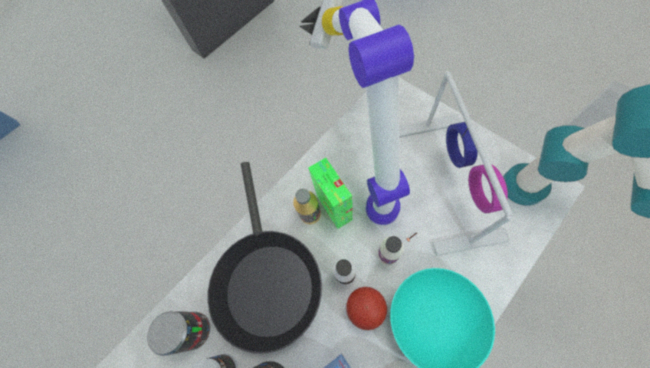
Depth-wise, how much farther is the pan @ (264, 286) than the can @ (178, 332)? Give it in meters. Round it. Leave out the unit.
0.12
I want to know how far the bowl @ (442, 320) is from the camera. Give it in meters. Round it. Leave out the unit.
0.63
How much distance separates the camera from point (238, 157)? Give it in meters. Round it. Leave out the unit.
1.73
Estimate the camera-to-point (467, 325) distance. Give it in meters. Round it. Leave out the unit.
0.62
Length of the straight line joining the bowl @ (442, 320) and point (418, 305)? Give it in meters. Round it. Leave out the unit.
0.05
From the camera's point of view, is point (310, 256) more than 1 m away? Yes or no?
no
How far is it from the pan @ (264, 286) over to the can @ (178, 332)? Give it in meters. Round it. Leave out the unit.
0.18
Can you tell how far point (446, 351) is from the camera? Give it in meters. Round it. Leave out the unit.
0.61
